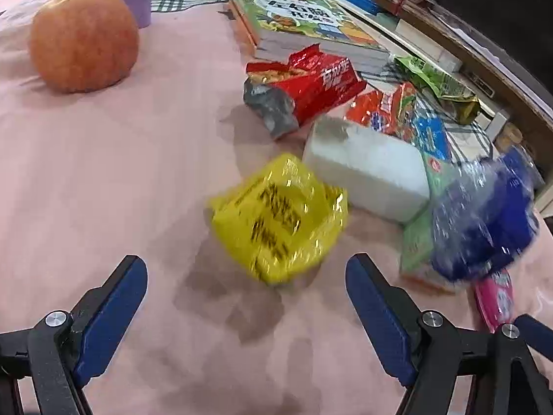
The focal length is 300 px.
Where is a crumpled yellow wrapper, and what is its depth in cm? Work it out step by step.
Location: (283, 218)
Edge pixels: (255, 173), (313, 266)
Apparent size = sqrt((313 - 255)^2 + (266 - 173)^2) = 110 px
Actual size: about 4.6 cm
Distance = focal length * actual size / apparent size = 300 * 4.6 / 110 = 12.5 cm
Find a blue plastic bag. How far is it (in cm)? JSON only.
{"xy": [484, 218], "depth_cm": 9.8}
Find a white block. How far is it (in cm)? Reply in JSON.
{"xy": [366, 169], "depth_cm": 16.0}
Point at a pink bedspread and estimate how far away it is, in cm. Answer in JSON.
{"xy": [62, 198], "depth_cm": 14.4}
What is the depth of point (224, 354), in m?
0.113
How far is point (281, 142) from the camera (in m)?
0.204
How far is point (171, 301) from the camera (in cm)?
12.4
